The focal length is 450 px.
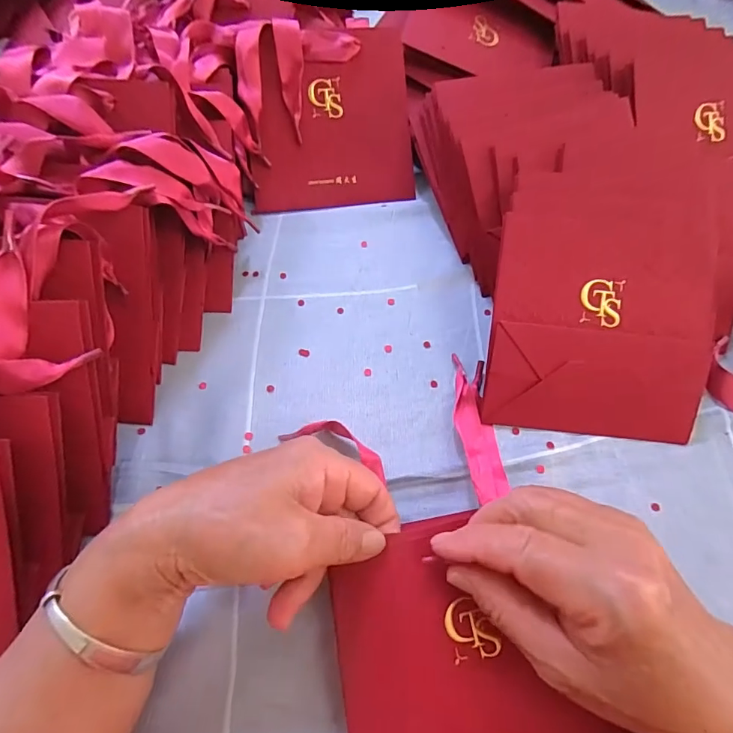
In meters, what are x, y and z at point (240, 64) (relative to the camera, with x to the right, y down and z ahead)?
(-0.101, -0.242, 0.357)

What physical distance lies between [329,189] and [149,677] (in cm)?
35.9

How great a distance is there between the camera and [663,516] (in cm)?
28.2

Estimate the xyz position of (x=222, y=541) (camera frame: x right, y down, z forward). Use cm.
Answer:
(-5.7, 7.0, 17.7)

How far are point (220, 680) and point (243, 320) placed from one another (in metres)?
0.226

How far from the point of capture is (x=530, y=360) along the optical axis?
287mm

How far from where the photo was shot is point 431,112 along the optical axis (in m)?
0.370

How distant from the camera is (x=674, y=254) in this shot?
29.5 cm

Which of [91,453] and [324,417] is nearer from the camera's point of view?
[91,453]

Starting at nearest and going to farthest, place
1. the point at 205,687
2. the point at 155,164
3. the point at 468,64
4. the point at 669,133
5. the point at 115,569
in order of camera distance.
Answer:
the point at 115,569 → the point at 205,687 → the point at 155,164 → the point at 669,133 → the point at 468,64

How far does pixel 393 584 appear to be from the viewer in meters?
0.220

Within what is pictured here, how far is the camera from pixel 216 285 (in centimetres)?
33.7

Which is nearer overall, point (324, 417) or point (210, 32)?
point (324, 417)

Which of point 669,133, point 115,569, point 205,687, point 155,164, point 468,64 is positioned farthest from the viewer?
point 468,64

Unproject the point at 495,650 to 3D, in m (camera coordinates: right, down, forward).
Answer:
(0.064, 0.141, 0.222)

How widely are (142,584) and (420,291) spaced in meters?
0.264

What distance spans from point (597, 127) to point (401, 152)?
15.5 cm

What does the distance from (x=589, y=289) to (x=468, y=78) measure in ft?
0.746

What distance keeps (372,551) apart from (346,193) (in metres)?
0.300

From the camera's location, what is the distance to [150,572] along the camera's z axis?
0.590 feet

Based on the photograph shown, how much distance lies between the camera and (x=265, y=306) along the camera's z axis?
344 mm

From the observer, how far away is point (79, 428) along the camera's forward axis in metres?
0.249

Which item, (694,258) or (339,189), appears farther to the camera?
(339,189)
